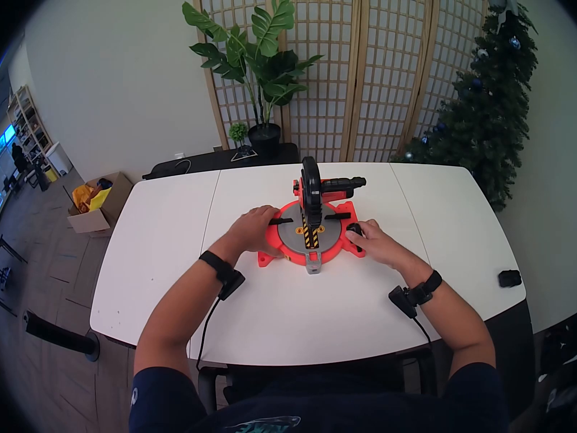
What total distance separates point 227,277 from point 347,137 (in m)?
1.178

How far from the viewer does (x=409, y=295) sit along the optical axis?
1.144ft

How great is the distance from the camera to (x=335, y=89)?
104.6 centimetres

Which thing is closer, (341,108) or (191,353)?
(191,353)

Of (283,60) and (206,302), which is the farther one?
(283,60)

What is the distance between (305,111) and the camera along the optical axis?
1155 millimetres

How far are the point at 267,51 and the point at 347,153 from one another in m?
0.845

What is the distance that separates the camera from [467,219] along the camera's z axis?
0.534 metres

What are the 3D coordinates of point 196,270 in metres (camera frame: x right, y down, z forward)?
(-0.161, 0.093, 0.353)

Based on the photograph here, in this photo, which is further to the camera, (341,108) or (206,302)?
(341,108)

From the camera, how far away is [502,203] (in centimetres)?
82.7

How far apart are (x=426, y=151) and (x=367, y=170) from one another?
62.5 centimetres

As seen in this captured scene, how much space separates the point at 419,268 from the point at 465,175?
0.612 m

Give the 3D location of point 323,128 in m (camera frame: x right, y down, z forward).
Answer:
(0.207, -0.527, 1.248)

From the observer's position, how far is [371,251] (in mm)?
386

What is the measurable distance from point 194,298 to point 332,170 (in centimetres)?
55.1

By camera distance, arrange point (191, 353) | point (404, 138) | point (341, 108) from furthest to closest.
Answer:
point (404, 138), point (341, 108), point (191, 353)

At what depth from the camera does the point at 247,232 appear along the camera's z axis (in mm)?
443

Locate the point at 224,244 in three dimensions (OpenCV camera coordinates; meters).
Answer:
(-0.121, 0.052, 0.402)

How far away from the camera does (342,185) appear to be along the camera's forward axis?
0.363m

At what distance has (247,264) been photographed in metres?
0.526

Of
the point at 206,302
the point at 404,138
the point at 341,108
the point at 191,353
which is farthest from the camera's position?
the point at 404,138

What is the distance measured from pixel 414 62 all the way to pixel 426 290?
4.003 feet
